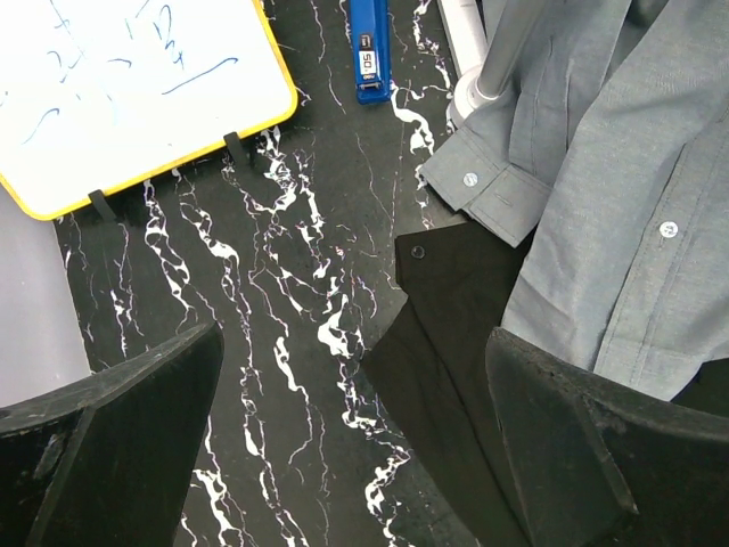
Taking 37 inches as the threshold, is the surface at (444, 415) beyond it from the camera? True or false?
False.
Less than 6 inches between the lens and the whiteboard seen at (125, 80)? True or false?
False.
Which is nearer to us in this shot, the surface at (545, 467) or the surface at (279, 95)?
The surface at (545, 467).
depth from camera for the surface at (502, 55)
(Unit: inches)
Approx. 12.1 inches.
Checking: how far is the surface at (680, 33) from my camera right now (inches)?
Approx. 10.3 inches.
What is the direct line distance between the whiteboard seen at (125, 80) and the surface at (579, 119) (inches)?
Approx. 14.7 inches.
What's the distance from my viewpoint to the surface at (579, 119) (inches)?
Approx. 12.0 inches.
